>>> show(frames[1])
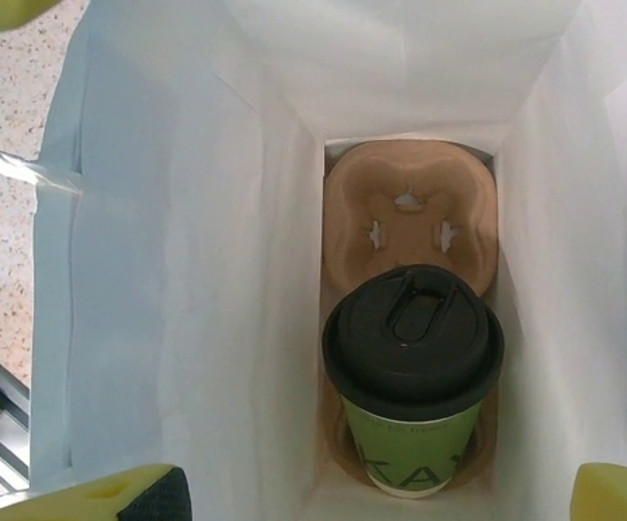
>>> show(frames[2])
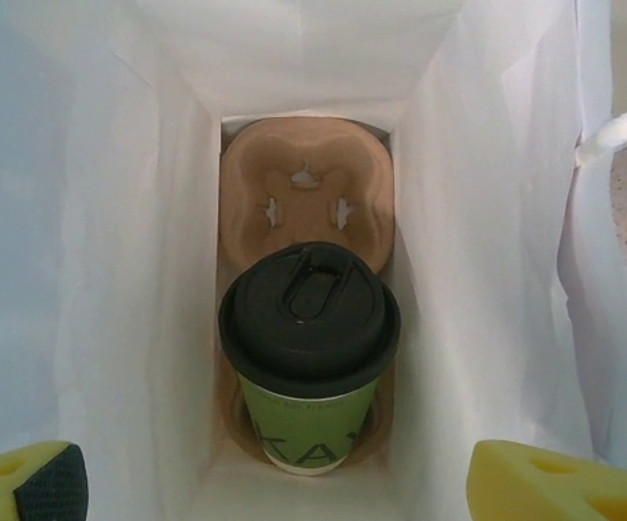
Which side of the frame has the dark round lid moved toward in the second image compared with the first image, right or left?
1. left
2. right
1
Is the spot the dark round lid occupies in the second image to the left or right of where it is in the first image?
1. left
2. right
1
